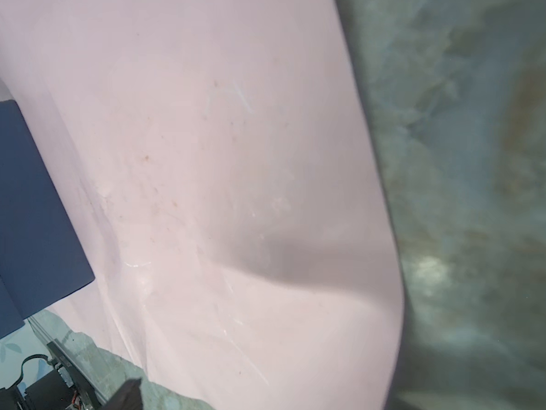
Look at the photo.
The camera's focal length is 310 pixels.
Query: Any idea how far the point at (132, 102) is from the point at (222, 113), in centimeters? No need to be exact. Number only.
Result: 4
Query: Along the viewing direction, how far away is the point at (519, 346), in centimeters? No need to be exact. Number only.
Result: 6
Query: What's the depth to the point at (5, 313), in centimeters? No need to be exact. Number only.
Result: 17
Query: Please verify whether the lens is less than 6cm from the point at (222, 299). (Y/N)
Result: N
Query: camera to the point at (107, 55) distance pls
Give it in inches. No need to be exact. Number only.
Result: 4
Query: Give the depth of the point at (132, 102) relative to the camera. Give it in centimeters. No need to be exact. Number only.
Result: 10
